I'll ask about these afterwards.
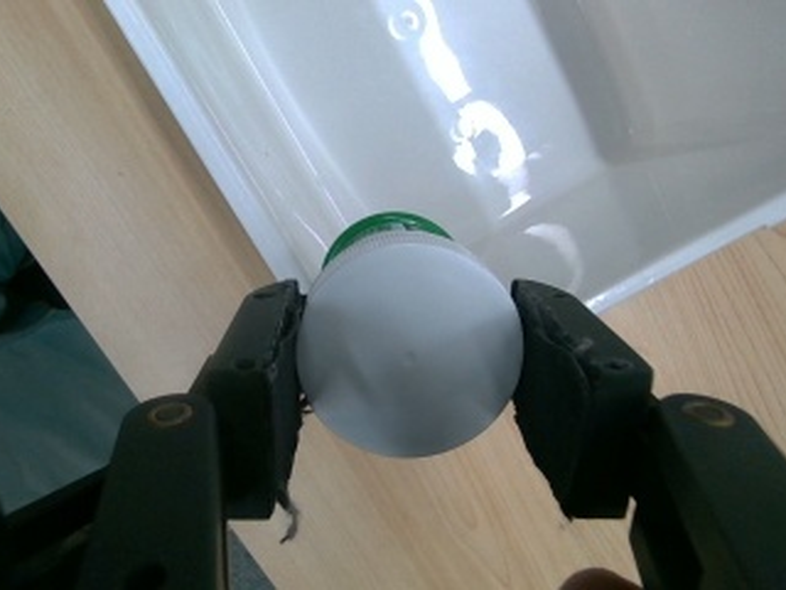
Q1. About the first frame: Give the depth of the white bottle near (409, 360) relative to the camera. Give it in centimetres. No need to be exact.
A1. 9

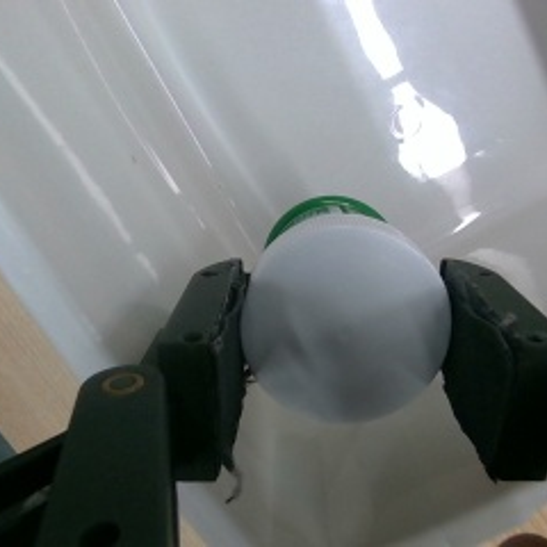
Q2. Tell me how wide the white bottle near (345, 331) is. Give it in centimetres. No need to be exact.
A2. 4

